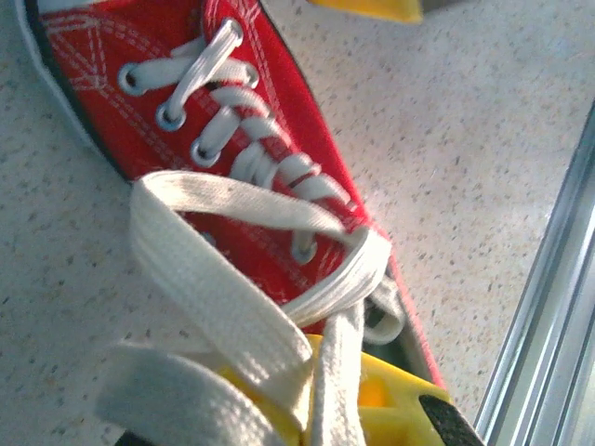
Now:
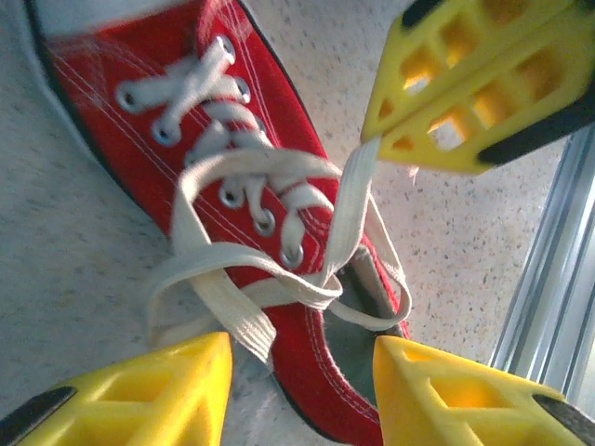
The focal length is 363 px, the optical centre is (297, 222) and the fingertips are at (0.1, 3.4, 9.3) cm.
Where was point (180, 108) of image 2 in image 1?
[186, 92]
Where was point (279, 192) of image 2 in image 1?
[291, 182]
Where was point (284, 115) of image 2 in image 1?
[292, 102]
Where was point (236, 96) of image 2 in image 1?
[244, 81]
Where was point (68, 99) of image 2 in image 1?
[65, 80]
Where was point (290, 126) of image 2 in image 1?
[299, 114]
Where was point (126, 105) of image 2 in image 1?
[129, 88]
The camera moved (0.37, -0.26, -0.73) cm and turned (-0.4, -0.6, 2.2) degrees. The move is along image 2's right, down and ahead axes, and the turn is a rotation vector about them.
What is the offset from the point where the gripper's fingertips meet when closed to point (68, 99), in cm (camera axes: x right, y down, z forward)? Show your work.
Match in image 1: (65, 80)
Lens distortion: small, but the point shifts too little to triangulate reliably
Depth by eye ~ 12.0 cm
Right of the camera = (x - centre x) * depth / focal length = (68 - 297) * 12.0 / 363 = -7.6 cm
Down from the camera = (y - centre y) * depth / focal length = (99 - 222) * 12.0 / 363 = -4.1 cm
Offset = (right, down, depth) - fingertips = (-7.6, -4.1, 12.0) - (0.1, 3.4, 9.3) = (-7.7, -7.5, 2.7) cm
Would the fingertips close on that exact spot? no
